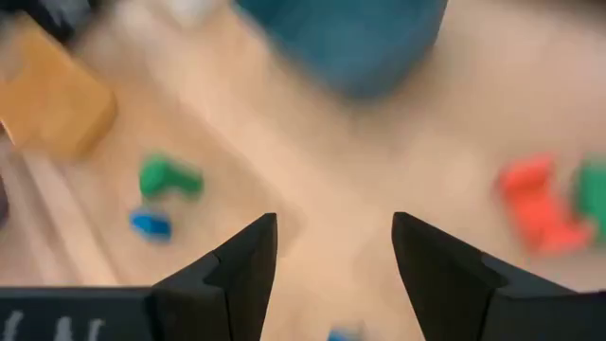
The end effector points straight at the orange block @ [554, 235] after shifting 6 inches to the right and 2 inches down.
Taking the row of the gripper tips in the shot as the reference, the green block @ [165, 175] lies above it.
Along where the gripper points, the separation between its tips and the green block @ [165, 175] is 7 inches.
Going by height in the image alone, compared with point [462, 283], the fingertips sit higher.
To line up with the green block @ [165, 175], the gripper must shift left.
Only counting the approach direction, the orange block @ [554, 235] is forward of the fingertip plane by 3 inches.
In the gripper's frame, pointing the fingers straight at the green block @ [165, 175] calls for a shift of 6 inches to the left and 2 inches down.
